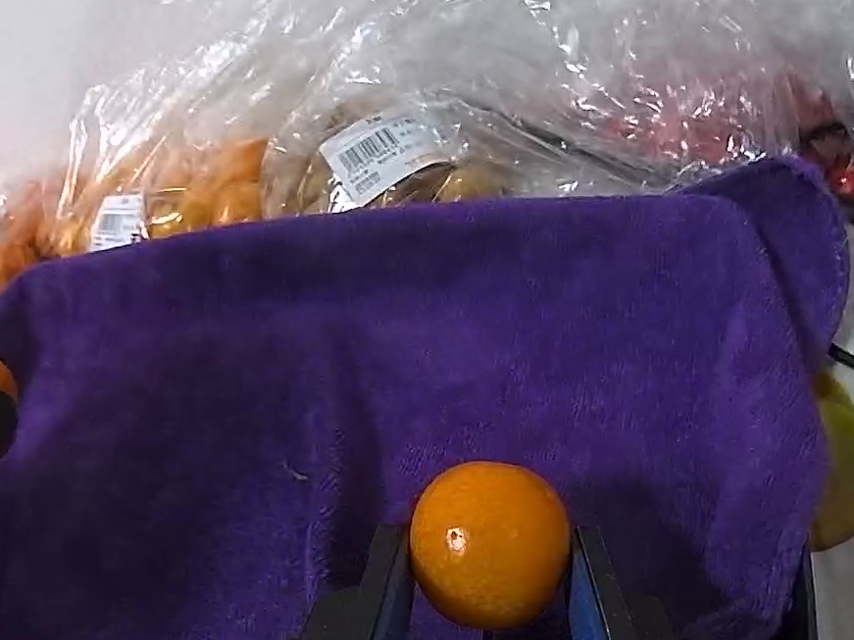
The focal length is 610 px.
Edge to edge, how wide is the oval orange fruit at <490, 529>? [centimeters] About 3.0 cm
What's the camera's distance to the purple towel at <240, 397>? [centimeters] About 19.4 cm
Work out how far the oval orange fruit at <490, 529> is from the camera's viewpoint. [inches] About 4.1 in
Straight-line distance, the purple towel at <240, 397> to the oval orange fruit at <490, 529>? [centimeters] About 12.5 cm
